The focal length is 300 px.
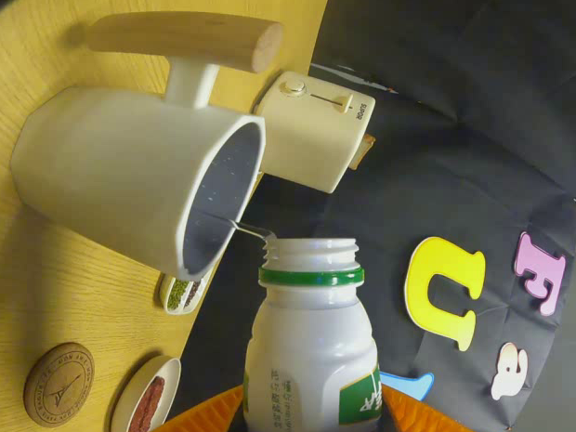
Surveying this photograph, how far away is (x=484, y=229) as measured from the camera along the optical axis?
76.5 cm

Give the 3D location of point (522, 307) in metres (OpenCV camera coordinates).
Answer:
(0.746, 0.296, 0.716)

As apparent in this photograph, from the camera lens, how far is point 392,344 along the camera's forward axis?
67.2cm

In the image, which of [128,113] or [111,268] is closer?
[128,113]

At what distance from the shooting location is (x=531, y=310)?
0.715 metres

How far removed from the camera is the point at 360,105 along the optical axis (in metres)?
0.376

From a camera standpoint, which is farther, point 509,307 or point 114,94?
point 509,307

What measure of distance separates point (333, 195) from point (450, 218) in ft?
1.106

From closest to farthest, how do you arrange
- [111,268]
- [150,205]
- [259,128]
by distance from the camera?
1. [150,205]
2. [259,128]
3. [111,268]

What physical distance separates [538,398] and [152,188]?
1.335 m

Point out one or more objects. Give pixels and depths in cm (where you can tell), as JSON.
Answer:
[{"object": "thin clear stream", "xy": [251, 229]}, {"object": "cream toaster", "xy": [314, 131], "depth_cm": 38.8}, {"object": "white plastic bottle", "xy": [312, 377], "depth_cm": 8.3}, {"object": "wooden handle", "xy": [187, 38]}, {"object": "white cup", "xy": [137, 173], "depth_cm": 7.9}, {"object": "round wooden coaster", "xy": [58, 383]}]

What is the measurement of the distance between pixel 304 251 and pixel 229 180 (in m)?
0.060

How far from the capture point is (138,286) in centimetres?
27.1

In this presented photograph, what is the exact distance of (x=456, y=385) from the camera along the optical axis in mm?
645

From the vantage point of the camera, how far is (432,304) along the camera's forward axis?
707mm

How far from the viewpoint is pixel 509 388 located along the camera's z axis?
0.642 metres

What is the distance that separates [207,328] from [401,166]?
69.3cm

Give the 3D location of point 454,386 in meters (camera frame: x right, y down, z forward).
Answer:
(0.479, 0.541, 0.644)
